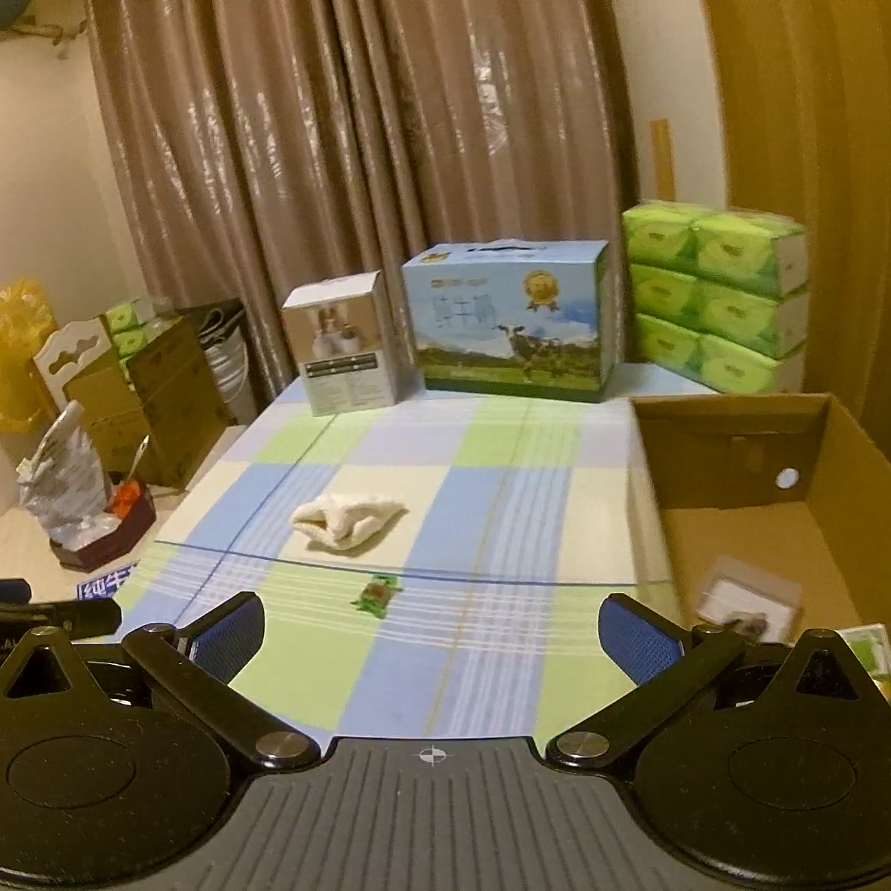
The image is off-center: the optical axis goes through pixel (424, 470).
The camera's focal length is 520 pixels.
Please provide the camera-relative position of the small green packet as an (x, y, z) triple in centimeters, using the convention x forward, y right, z down.
(46.3, -4.9, 11.0)
